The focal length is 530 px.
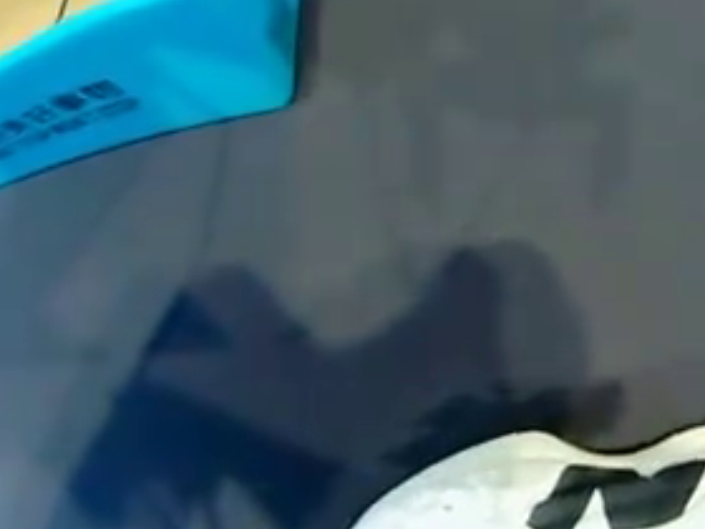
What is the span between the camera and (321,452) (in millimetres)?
304

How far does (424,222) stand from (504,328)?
76 millimetres

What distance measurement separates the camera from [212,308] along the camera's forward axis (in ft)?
1.061

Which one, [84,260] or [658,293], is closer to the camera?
[658,293]

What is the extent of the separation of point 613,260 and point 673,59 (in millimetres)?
146

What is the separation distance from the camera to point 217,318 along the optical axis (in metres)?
0.322

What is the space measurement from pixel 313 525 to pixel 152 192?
0.235m

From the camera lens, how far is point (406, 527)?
23.6 centimetres

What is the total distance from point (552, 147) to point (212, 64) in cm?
19.6

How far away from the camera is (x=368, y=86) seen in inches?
12.42

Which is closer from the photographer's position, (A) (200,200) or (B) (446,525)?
(B) (446,525)

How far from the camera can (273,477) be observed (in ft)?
1.013

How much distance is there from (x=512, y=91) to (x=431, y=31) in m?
0.065

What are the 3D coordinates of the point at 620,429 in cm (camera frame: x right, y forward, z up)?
(15.4, 27.1, -9.5)

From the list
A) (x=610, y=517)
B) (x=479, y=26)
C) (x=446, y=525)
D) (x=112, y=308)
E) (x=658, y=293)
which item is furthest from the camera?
(x=112, y=308)

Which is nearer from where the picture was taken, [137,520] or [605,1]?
[605,1]

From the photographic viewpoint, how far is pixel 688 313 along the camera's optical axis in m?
0.269

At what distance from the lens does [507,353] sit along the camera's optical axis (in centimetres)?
28.8

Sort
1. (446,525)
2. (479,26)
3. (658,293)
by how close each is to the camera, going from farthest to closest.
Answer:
1. (479,26)
2. (658,293)
3. (446,525)

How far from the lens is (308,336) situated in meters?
0.310

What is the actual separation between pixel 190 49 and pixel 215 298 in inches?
5.89

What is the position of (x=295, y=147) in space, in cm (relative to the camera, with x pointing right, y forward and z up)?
(-3.7, 32.1, 7.1)

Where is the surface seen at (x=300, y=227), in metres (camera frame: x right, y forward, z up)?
(-0.031, 0.316, 0.022)
